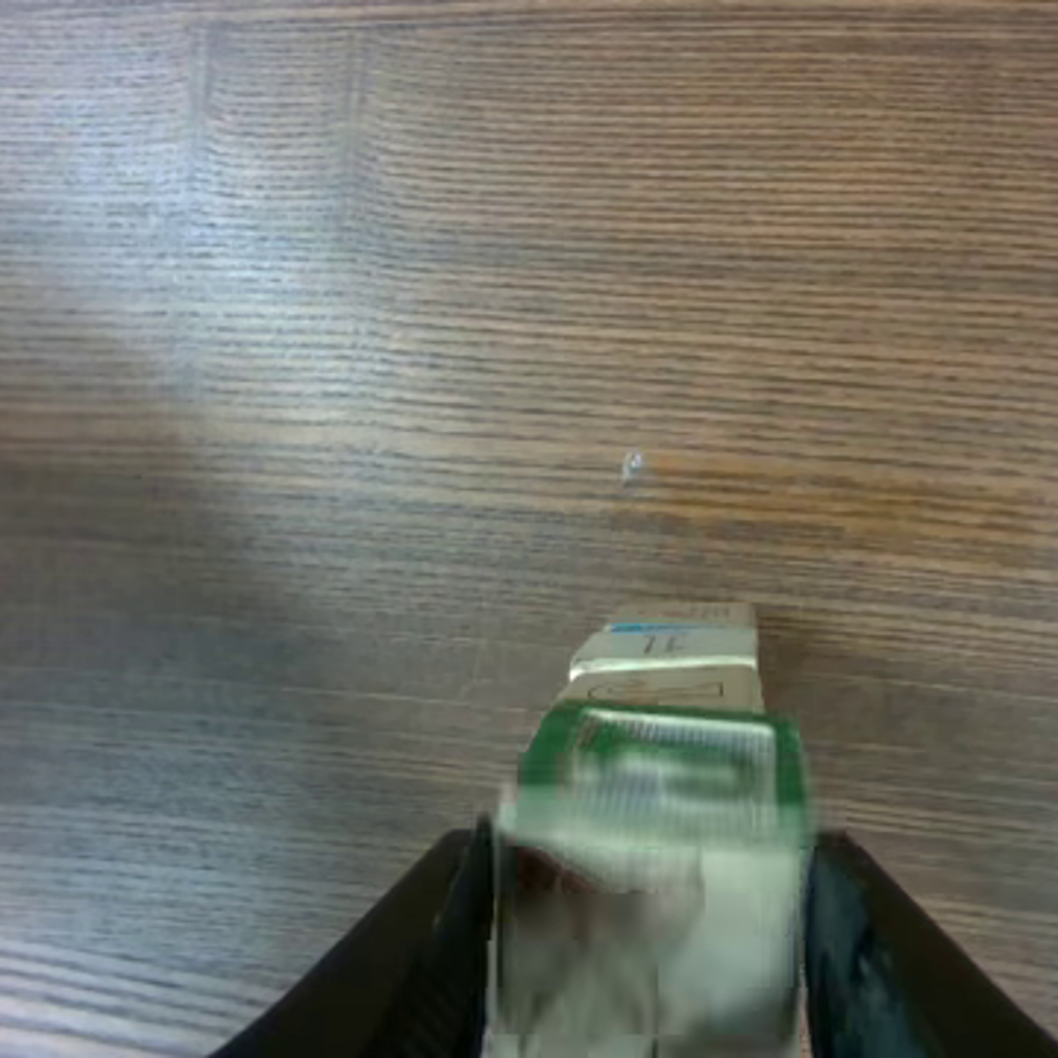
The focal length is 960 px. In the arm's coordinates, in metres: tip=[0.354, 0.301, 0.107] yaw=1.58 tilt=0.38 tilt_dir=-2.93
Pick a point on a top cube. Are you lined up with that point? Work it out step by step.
Top cube: at (653, 809)
Where the gripper would land: (647, 876)
Gap right in the picture ≈ 0.001 m
Gap up in the picture ≈ 0.008 m
Picture right, in the arm's axes = (cos(yaw), sin(yaw)) = (cos(1.58), sin(1.58)) = (-0.009, 1.000)
Picture up, in the arm's axes = (-sin(yaw), cos(yaw)) = (-1.000, -0.009)
Move = gap right × picture right + gap up × picture up = 0.001 × (-0.009, 1.000) + 0.008 × (-1.000, -0.009) = (-0.008, 0.001) m
Target = tip + move = (0.354, 0.301) + (-0.008, 0.001) = (0.346, 0.302) m
Distance to move = √((-0.008)² + 0.001²) = 0.008 m
Lined up (within 0.02 m)? 0.008 < 0.02, so yes
